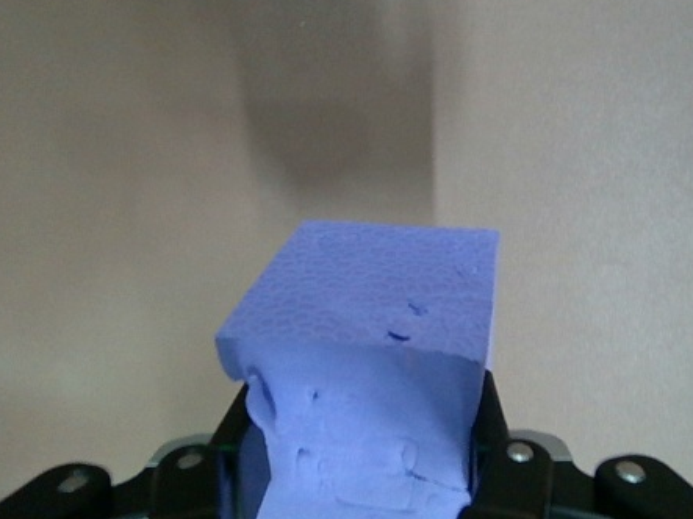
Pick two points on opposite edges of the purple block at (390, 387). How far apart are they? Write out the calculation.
Actual size ≈ 5.4 cm
Edges: (234, 377), (479, 394)
Size in the image = √((479 − 234)² + (394 − 377)²) = 246 px
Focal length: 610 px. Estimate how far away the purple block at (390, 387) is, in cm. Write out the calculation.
Depth = focal length × actual size ÷ size in the image = 610 × 5.4 ÷ 246 = 13.4 cm
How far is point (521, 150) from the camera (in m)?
0.25
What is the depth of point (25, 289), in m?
0.29
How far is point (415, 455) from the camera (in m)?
0.13
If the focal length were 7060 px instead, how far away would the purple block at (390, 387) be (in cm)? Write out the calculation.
Depth = focal length × actual size ÷ size in the image = 7060 × 5.4 ÷ 246 = 155.0 cm
